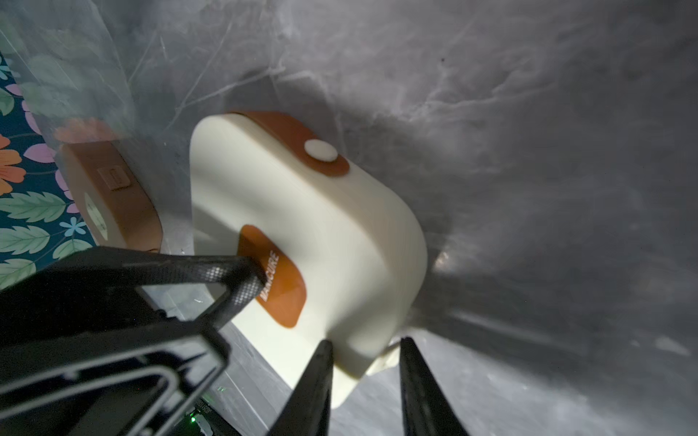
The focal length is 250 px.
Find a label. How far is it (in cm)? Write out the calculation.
Position in the image: (282, 297)
Endpoints: (253, 225), (295, 325)
Span in the image = √((295 − 253)² + (325 − 225)²) = 108 px
True span ≈ 4.2 cm
Distance from the camera = focal length × true span ÷ span in the image = 250 × 4.2 ÷ 108 = 9.7 cm
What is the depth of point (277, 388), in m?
0.201
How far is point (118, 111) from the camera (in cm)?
19.4
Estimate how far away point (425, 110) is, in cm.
7.5
